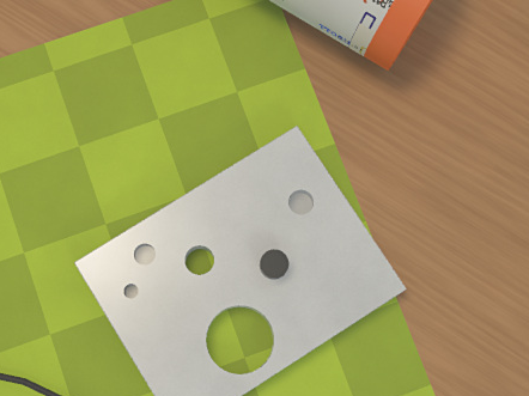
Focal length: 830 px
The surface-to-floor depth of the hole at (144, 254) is 0.8 cm.
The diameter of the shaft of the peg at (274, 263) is 1.5 cm.
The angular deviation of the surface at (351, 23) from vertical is 23°.
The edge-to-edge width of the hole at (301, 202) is 1.4 cm.
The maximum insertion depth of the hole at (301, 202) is 0.7 cm.
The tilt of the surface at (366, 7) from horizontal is 46°.
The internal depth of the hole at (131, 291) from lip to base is 0.9 cm.
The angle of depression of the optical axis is 78°.
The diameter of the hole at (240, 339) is 3.5 cm.
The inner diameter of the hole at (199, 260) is 1.6 cm.
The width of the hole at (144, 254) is 1.1 cm.
